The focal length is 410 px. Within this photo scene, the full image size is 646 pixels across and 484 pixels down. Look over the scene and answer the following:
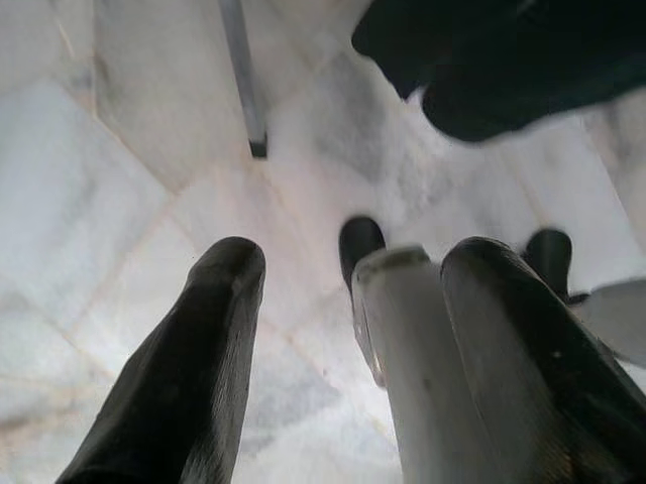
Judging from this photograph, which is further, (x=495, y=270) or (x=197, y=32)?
(x=197, y=32)

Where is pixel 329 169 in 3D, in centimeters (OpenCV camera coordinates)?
(0.2, -11.4, 60.1)

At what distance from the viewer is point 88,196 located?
60.2cm

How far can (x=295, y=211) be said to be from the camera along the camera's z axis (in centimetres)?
60.6

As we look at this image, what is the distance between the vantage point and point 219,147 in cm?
59.4

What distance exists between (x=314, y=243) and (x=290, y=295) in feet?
0.29

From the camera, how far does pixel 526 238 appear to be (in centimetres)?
61.9

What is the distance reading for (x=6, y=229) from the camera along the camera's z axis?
607 millimetres

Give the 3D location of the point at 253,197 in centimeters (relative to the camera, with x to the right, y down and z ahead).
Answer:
(-10.9, -7.4, 60.3)

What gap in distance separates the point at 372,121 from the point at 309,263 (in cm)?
22.8

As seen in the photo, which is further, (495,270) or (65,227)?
(65,227)

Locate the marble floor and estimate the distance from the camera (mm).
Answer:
(121, 180), 599 mm

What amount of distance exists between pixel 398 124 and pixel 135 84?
0.38 metres

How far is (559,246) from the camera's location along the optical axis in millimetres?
610

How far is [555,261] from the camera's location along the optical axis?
0.61 meters

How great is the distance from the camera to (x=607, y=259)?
62.5 centimetres

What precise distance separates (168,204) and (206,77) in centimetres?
19.2
